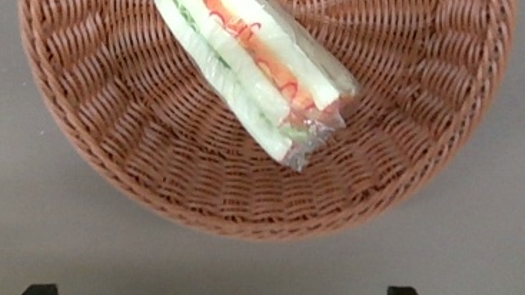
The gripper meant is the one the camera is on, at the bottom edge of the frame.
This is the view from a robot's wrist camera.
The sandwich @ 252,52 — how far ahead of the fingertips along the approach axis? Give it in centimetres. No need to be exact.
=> 14 cm.
